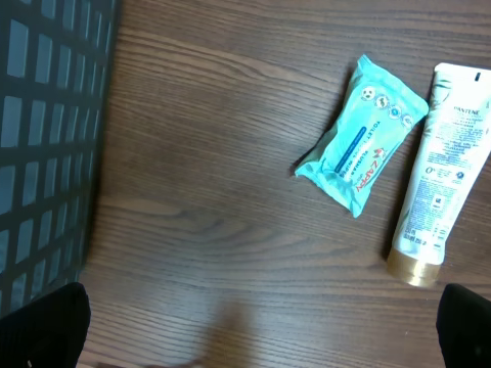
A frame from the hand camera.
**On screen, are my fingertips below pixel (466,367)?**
No.

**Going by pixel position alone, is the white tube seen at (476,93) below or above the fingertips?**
Above.

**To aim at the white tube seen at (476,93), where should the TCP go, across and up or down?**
Right by 21.0 centimeters / up by 1.2 centimeters.

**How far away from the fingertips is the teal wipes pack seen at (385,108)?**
26.0 centimeters.

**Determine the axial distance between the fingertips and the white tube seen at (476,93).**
25.3 centimeters.

